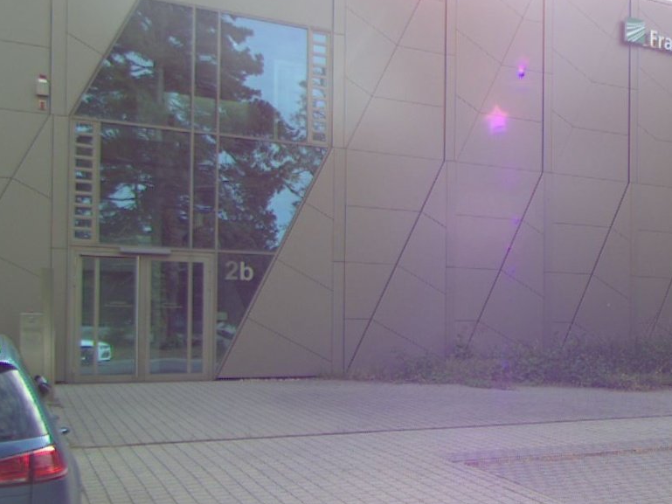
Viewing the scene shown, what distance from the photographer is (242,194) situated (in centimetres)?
4230

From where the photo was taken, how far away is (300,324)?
19059 mm

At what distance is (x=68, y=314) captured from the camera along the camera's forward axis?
58.1 ft

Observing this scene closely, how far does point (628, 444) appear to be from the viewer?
9.85m

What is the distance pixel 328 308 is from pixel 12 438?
595 inches

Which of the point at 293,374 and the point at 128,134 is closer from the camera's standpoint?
the point at 293,374

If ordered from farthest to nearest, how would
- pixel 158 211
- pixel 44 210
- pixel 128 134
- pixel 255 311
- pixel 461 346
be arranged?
pixel 158 211
pixel 128 134
pixel 461 346
pixel 255 311
pixel 44 210

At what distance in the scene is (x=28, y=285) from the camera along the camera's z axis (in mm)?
17498

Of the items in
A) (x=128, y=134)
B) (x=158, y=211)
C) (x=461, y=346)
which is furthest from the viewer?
(x=158, y=211)

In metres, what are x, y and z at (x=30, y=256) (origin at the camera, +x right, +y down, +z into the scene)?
(-5.53, 0.14, 17.53)

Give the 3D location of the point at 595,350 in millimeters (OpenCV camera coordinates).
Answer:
(5709, 2076, 18235)

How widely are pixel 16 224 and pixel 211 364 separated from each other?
4379 mm

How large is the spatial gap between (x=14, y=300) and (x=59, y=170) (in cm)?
248

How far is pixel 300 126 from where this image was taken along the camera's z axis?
19410mm

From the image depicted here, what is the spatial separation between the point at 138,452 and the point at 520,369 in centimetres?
1086

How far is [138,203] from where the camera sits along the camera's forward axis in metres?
41.3

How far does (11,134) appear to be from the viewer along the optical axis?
17599 millimetres

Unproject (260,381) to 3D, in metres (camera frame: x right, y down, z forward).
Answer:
(-1.35, 2.36, 16.70)

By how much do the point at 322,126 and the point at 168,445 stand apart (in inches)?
427

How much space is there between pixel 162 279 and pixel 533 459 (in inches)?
1332

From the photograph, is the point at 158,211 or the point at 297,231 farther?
the point at 158,211

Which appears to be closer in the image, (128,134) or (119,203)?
(128,134)

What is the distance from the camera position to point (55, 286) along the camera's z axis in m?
17.6
